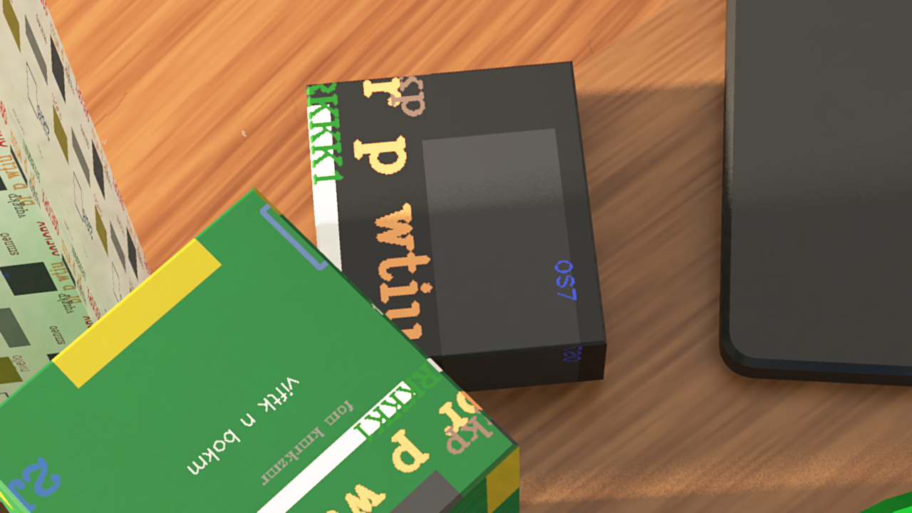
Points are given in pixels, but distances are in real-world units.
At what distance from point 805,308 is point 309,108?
143 mm

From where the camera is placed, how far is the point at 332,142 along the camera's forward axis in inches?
23.84

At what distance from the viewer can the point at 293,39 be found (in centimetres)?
65.1

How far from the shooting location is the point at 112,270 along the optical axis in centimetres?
53.5

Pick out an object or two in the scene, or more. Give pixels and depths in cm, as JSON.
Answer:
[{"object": "box", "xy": [466, 217], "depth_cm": 59.6}]

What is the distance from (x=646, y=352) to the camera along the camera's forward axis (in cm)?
61.1

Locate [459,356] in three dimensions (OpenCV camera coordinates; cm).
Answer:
(0.1, 2.6, 58.2)

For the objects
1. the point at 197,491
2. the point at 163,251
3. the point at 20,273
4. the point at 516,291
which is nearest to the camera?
the point at 197,491

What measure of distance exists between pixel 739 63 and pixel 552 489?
0.430 feet

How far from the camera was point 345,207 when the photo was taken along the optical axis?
59.8 centimetres

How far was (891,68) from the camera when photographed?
629mm

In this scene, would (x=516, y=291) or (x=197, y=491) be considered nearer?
(x=197, y=491)

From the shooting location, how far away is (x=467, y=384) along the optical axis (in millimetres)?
601

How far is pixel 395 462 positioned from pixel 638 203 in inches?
10.10

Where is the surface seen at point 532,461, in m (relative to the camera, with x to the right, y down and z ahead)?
(0.020, 0.054, 0.600)

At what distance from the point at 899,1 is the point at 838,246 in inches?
3.06

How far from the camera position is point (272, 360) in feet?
1.284

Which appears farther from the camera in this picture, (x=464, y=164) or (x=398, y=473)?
(x=464, y=164)
